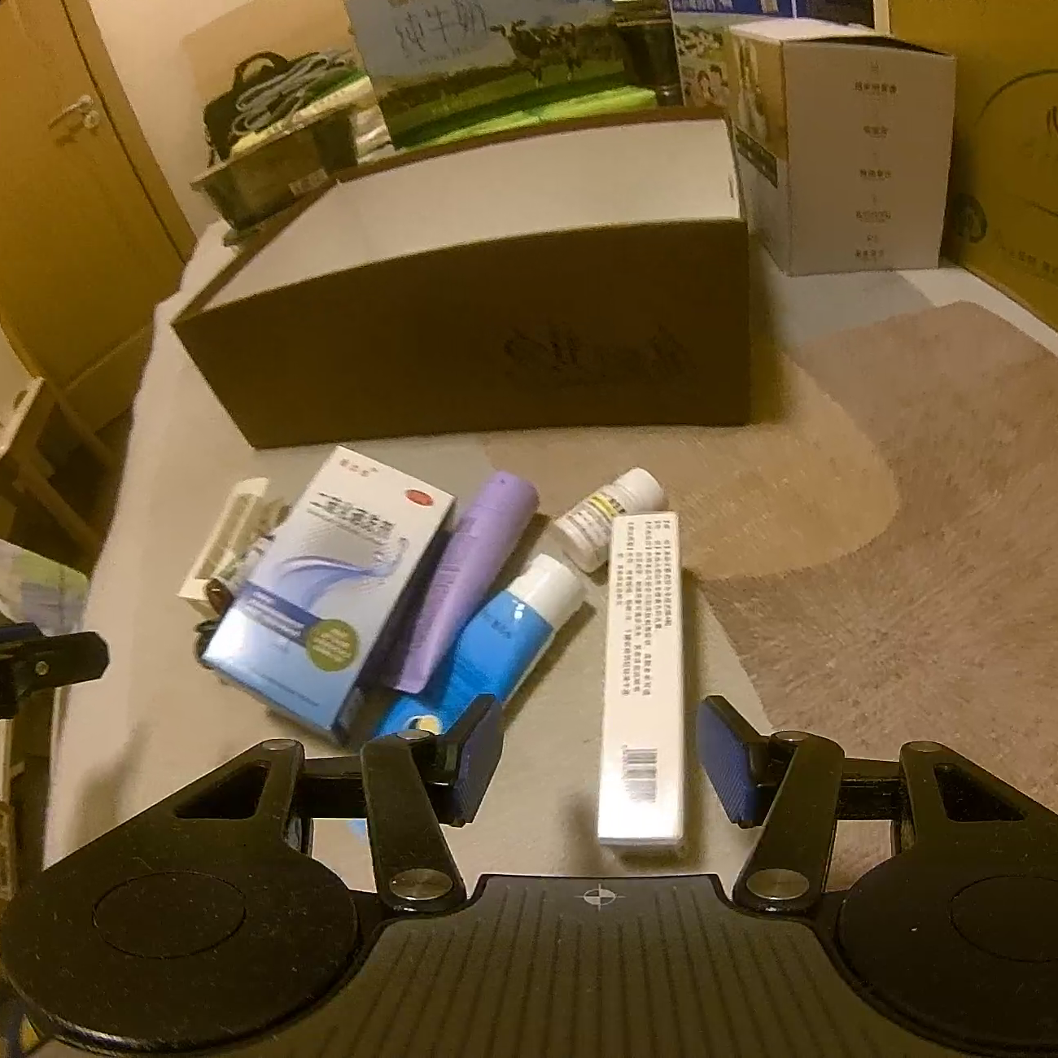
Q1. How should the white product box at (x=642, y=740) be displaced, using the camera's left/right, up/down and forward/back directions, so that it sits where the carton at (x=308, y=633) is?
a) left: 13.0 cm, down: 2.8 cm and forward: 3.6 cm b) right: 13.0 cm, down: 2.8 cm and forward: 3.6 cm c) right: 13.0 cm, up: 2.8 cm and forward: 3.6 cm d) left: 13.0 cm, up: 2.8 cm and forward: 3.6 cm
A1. d

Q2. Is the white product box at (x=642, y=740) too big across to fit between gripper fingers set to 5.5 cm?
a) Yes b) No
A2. b

